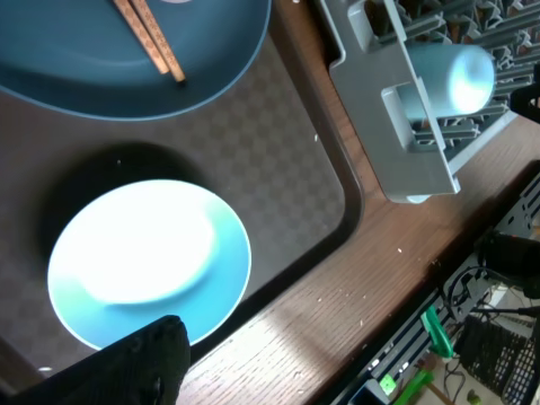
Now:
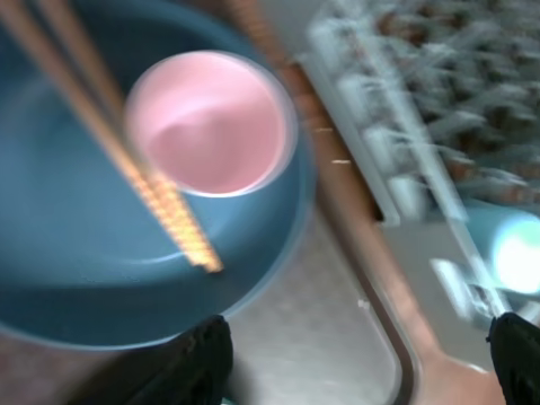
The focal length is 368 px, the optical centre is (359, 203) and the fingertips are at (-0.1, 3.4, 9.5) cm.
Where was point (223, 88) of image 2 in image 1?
out of view
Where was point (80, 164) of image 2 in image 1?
out of view
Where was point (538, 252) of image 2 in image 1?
[482, 78]
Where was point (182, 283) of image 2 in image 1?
[149, 88]
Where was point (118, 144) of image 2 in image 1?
out of view
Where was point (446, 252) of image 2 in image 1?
[393, 77]
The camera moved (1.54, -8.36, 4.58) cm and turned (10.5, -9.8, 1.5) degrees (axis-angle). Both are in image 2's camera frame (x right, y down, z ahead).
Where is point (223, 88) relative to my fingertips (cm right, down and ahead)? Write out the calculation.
Match in image 1: out of view, so can't triangulate
Depth ≈ 20.6 cm
Right of the camera = (x - centre x) × depth / focal length = (223 - 359) × 20.6 / 368 = -7.6 cm
Down from the camera = (y - centre y) × depth / focal length = (88 - 203) × 20.6 / 368 = -6.4 cm
Offset = (right, down, depth) - fingertips = (-7.6, -6.4, 20.6) - (-0.1, 3.4, 9.5) = (-7.5, -9.8, 11.1) cm
Between the fingers? no
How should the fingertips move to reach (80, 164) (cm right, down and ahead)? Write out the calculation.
Match in image 1: out of view, so can't triangulate
Depth ≈ 23.3 cm
Right of the camera ≈ -17.9 cm
Down from the camera ≈ -2.5 cm
Offset = (right, down, depth) - fingertips = (-17.9, -2.5, 23.3) - (-0.1, 3.4, 9.5) = (-17.8, -5.9, 13.8) cm
Between the fingers? no
